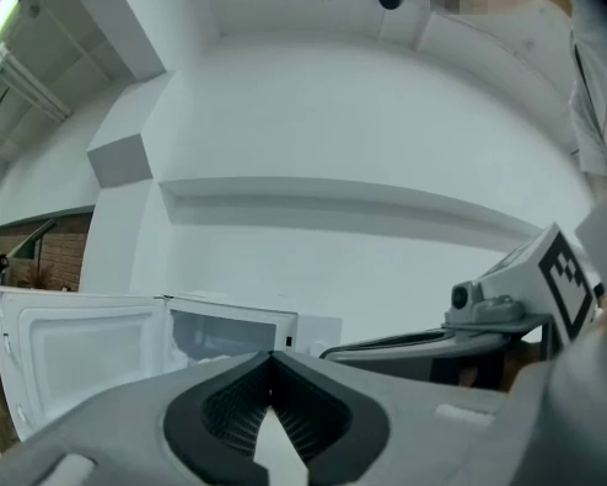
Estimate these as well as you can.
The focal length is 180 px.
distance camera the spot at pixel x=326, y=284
Roughly 758 mm.
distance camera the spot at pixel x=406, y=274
Roughly 789 mm.
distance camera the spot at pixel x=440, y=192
Roughly 718 mm.
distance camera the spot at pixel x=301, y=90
Roughly 837 mm.
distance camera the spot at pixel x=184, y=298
Roughly 383 mm.
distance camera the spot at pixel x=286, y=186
Roughly 759 mm.
